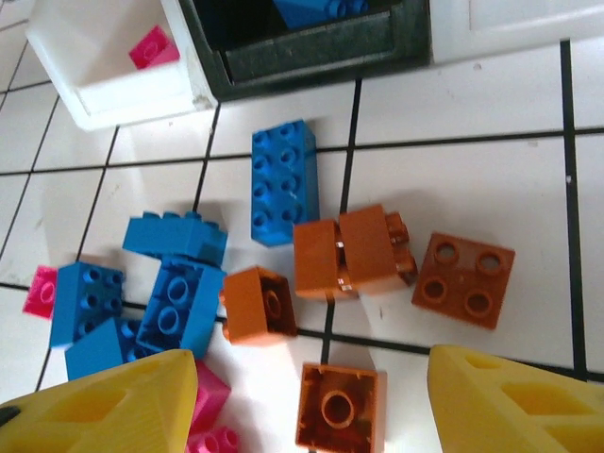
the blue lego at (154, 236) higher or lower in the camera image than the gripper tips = higher
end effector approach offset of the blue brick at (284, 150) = 12.3 cm
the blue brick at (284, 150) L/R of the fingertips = left
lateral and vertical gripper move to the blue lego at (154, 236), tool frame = left: 8.2 cm, down: 2.0 cm
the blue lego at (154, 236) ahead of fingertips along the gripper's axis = 11.1 cm
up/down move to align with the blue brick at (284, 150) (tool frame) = up: 2.3 cm
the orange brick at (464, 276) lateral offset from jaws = right: 6.0 cm
